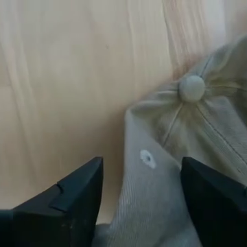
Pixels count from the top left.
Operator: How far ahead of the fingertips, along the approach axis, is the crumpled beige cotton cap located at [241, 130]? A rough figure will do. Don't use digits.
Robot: two centimetres
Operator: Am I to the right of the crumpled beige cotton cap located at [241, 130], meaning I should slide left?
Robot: no
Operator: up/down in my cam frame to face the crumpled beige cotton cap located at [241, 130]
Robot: up
